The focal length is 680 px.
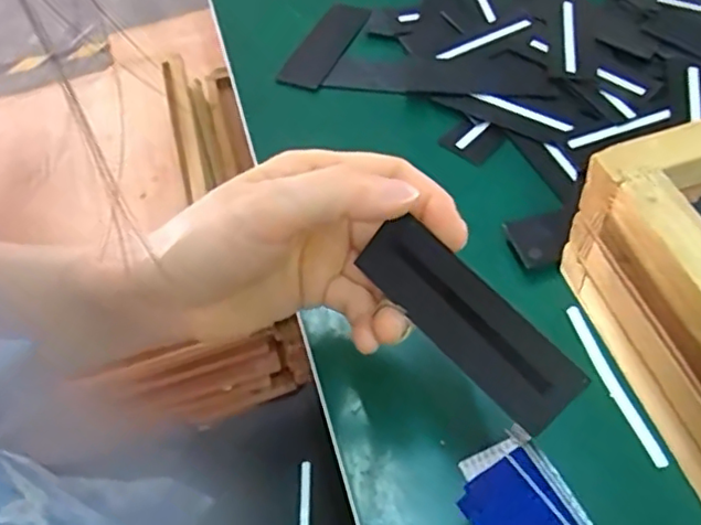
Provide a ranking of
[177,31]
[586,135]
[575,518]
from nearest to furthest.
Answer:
[575,518] → [586,135] → [177,31]

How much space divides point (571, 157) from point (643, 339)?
0.141 metres

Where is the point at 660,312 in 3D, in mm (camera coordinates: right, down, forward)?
(120, 19, 256)

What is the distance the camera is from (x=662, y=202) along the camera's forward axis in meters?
0.251

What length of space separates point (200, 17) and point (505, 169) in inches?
53.29

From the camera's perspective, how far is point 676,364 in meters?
0.258

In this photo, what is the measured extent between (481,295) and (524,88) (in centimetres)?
22.1

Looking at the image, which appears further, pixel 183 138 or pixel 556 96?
pixel 183 138

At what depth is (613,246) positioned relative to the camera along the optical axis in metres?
0.279

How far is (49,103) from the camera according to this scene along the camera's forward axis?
1069 mm

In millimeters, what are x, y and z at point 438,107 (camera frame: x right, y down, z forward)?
(54, -95, 414)

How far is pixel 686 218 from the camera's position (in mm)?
245

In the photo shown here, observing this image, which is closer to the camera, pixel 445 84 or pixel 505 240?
pixel 505 240

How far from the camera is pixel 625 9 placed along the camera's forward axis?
0.471m

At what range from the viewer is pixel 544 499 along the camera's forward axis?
0.238 m

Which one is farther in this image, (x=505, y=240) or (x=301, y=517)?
(x=301, y=517)

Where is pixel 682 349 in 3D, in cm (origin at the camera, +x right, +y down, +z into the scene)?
(12.5, 3.3, 24.8)

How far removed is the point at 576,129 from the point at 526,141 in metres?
0.030

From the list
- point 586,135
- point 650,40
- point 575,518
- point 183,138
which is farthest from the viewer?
point 183,138

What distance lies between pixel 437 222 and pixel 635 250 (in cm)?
8.1

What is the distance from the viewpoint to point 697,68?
1.361 feet

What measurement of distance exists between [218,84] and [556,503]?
107.8 centimetres

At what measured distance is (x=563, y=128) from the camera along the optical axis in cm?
39.8
